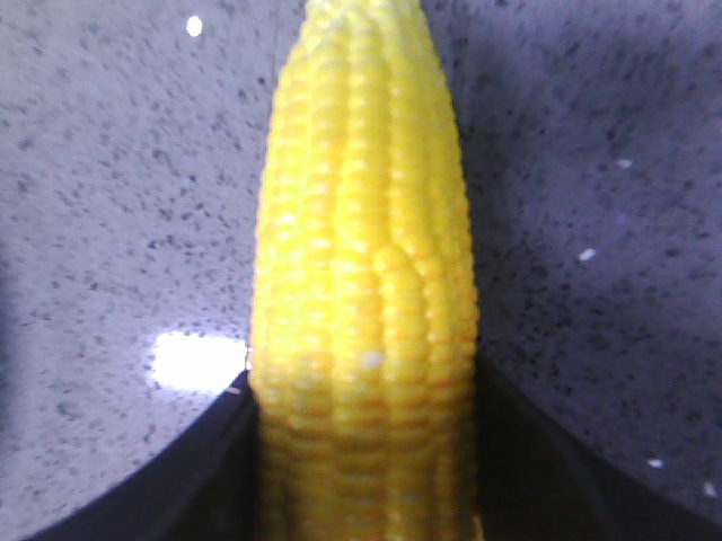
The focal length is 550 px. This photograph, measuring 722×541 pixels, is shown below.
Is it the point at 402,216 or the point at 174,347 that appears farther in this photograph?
the point at 174,347

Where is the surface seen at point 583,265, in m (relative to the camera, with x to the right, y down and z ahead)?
(0.059, 0.002, 0.145)

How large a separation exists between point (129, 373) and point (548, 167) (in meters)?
0.132

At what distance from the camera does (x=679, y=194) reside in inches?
5.55

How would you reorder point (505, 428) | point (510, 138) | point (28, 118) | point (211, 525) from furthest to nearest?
point (28, 118), point (510, 138), point (505, 428), point (211, 525)

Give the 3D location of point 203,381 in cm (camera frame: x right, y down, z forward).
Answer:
(-4.4, 3.6, 16.1)

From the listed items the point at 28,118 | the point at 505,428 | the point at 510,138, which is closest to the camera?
the point at 505,428

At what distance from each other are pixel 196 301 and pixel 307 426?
84mm

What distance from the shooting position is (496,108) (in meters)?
0.147

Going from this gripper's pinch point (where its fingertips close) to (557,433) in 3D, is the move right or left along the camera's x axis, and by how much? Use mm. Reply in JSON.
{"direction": "right", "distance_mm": 26}

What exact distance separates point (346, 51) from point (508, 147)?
0.207 ft

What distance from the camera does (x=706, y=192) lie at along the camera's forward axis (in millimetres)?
140

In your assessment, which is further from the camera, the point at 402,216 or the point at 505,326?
the point at 505,326

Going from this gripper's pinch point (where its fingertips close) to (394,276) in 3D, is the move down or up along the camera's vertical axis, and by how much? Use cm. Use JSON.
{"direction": "up", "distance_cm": 2.9}

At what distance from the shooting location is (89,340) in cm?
16.7

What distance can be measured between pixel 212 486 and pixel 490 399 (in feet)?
0.158

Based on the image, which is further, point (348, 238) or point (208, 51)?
point (208, 51)

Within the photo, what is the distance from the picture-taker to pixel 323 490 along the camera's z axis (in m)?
0.071

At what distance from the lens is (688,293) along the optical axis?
0.141 meters

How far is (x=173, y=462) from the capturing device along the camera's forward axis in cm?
7.3

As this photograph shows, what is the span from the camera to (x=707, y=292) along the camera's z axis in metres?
0.140

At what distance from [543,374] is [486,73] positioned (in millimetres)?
81

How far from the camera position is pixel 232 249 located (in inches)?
6.30

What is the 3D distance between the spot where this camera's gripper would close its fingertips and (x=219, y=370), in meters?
0.061

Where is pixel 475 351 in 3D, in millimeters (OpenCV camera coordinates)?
(22, 17, 103)

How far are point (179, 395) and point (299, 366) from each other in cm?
8.8

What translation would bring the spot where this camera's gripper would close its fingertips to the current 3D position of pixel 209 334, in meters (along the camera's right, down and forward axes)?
(-0.046, -0.010, 0.044)
